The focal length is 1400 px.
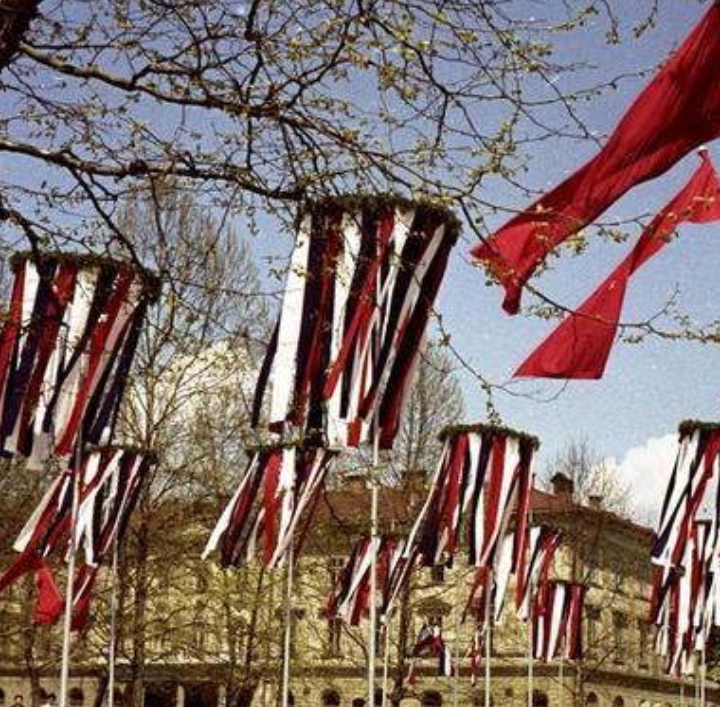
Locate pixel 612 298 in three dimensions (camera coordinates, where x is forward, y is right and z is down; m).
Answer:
(12.07, 2.20, -0.48)

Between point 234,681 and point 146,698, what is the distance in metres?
28.0

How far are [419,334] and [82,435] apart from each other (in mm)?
6872

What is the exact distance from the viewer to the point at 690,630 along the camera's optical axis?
2562cm

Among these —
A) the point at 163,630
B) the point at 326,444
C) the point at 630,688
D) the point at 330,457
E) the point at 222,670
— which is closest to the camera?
the point at 326,444

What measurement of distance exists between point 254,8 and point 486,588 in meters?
22.6

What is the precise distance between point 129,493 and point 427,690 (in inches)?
1893

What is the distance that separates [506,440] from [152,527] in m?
19.4

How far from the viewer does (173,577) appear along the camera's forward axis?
4398 cm

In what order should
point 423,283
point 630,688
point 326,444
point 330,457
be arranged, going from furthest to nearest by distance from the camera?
point 630,688
point 330,457
point 326,444
point 423,283

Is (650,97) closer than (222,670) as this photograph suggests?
Yes

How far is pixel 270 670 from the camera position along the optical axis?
199 feet

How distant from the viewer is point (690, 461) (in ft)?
76.8

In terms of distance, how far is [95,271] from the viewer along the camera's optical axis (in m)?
14.8

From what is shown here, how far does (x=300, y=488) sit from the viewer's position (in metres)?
22.2

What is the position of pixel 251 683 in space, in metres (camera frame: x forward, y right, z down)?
(54.53, -4.27, 12.91)

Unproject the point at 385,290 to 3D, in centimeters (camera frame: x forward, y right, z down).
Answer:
(1455, 27, -64)

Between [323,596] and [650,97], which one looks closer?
[650,97]

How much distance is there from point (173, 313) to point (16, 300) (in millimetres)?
6203

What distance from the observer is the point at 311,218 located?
1025 cm

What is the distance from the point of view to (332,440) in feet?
53.9

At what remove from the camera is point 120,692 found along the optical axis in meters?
78.8
